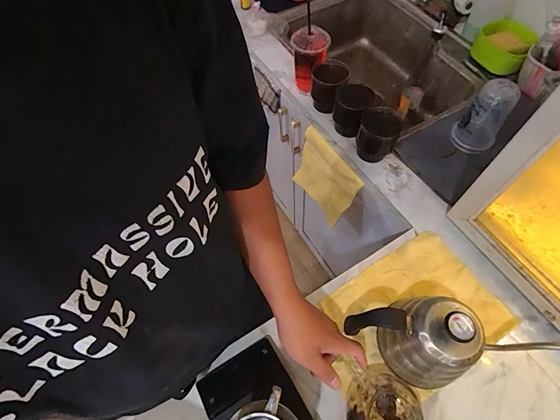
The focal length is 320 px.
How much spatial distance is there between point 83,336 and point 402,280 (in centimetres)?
49.6

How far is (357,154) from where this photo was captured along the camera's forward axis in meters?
0.715

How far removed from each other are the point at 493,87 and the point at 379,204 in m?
0.298

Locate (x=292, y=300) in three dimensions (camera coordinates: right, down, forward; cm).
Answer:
(1.7, 11.8, 41.9)

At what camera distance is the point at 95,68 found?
336 millimetres

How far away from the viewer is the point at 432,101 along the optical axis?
104.7cm

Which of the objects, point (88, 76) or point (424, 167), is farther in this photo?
point (424, 167)

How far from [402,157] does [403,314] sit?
1.264 feet

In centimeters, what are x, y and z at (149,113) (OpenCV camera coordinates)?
(-14.6, -10.8, 36.2)

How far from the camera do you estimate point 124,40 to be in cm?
32.0

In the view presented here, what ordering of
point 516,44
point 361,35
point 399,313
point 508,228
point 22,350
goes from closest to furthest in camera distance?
point 22,350 < point 399,313 < point 508,228 < point 516,44 < point 361,35

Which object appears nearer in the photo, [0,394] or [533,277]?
[0,394]

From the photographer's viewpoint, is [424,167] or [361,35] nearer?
[424,167]

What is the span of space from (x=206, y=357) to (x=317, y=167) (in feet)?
1.838

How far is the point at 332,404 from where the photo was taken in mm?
494

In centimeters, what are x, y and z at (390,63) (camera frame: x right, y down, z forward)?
(38.1, -50.4, 110.8)

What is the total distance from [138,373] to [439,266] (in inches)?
19.56

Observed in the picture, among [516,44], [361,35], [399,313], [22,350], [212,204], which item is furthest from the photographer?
[361,35]

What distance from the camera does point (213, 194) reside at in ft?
1.004

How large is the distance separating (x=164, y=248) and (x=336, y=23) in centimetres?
120.2

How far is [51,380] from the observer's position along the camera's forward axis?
0.851 feet

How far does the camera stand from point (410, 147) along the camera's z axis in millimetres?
726

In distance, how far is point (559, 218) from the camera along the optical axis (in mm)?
432
